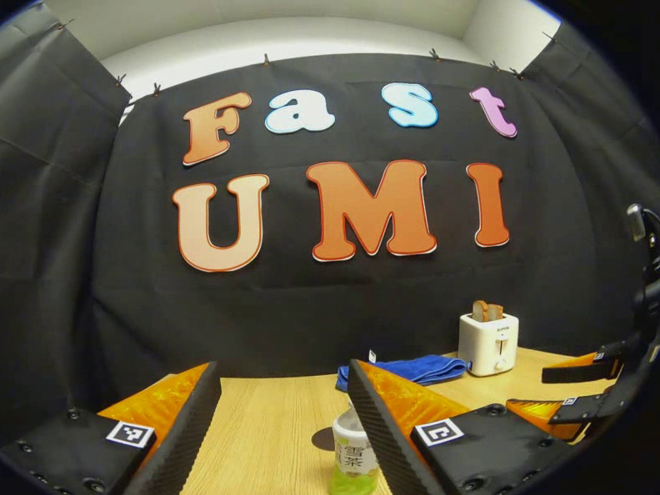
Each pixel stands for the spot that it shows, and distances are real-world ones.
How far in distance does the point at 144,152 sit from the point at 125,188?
0.633 ft

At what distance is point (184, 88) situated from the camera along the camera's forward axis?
934mm

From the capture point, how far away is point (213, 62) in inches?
40.85

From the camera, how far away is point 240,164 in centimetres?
77.2

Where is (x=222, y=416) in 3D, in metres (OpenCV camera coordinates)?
(-0.207, 0.413, 0.427)

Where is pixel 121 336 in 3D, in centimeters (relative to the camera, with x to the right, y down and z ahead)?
(-62.7, 31.8, 59.0)

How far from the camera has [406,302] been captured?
27.86 inches

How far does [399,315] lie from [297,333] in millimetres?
287

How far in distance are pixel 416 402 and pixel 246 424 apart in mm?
486

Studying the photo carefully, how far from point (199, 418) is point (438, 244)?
74.7cm

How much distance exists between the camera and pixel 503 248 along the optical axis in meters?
0.732

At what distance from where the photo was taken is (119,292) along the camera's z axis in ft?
2.041

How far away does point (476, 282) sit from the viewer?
2.372ft

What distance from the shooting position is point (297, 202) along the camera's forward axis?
2.399 ft

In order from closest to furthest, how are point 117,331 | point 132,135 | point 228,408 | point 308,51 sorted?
point 228,408 → point 117,331 → point 132,135 → point 308,51

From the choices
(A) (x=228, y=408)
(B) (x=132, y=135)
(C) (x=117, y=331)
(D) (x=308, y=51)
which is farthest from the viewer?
(D) (x=308, y=51)

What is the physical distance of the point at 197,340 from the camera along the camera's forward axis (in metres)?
0.651

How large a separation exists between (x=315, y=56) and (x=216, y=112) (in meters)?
0.589

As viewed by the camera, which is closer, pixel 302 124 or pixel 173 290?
pixel 173 290

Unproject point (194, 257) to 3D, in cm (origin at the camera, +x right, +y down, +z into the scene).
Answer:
(-38.3, 3.1, 68.7)

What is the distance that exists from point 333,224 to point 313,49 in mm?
1139

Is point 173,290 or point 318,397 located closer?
point 318,397

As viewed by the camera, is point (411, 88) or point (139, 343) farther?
point (411, 88)
